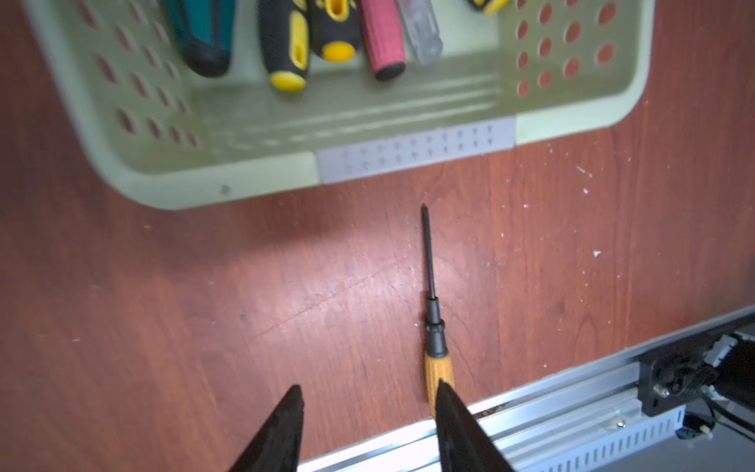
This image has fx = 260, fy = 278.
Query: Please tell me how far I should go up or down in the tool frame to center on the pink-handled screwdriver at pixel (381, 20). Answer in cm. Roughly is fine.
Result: Up by 12 cm
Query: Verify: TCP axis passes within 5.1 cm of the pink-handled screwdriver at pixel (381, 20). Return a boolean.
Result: False
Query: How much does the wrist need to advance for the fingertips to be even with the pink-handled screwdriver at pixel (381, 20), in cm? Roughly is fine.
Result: 12 cm
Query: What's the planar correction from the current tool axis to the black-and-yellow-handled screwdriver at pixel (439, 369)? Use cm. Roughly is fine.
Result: Right by 5 cm and down by 9 cm
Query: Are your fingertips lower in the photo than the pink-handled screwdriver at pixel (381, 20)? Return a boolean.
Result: True
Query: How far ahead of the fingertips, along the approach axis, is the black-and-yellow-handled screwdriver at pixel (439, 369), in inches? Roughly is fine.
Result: 3 in
